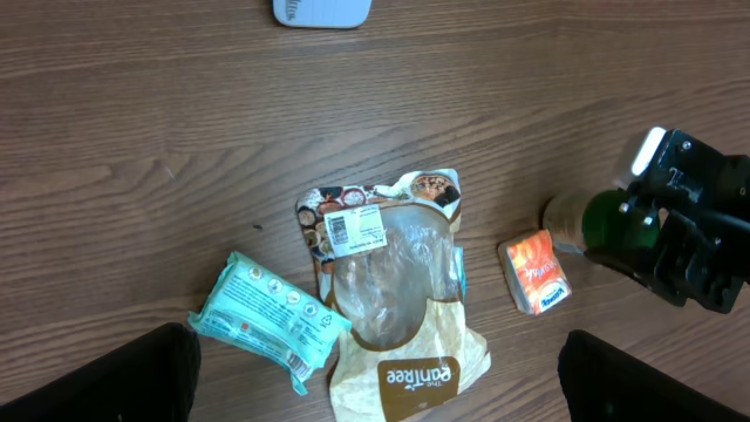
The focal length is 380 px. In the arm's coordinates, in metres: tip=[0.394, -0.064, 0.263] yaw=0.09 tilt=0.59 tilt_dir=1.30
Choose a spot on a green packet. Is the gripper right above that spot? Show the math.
Green packet: at (261, 315)
Spot straight below the gripper: (307, 273)
Error right in the image ≈ -0.038 m
Error up in the image ≈ -0.034 m
Image right, in the arm's axes = (cos(yaw), sin(yaw)) = (cos(0.09), sin(0.09)) = (0.996, 0.090)
Image up, in the arm's axes = (-sin(yaw), cos(yaw)) = (-0.090, 0.996)
Move = error right * image right + error up * image up = -0.038 * (0.996, 0.090) + (-0.034) * (-0.090, 0.996) = (-0.035, -0.037) m
New position = tip + move = (0.394, -0.064) + (-0.035, -0.037) = (0.359, -0.101) m
Distance to move = sqrt((-0.035)^2 + (-0.037)^2) = 0.051 m
Lined up (within 0.02 m)? 0.051 >= 0.02, so no
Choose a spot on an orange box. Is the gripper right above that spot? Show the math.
Orange box: at (534, 276)
Spot straight below the gripper: (307, 273)
Error right in the image ≈ 0.223 m
Error up in the image ≈ -0.002 m
Image right, in the arm's axes = (cos(yaw), sin(yaw)) = (cos(0.09), sin(0.09)) = (0.996, 0.090)
Image up, in the arm's axes = (-sin(yaw), cos(yaw)) = (-0.090, 0.996)
Move = error right * image right + error up * image up = 0.223 * (0.996, 0.090) + (-0.002) * (-0.090, 0.996) = (0.222, 0.018) m
New position = tip + move = (0.394, -0.064) + (0.222, 0.018) = (0.616, -0.046) m
Distance to move = sqrt(0.222^2 + 0.018^2) = 0.223 m
Lined up (within 0.02 m)? 0.223 >= 0.02, so no
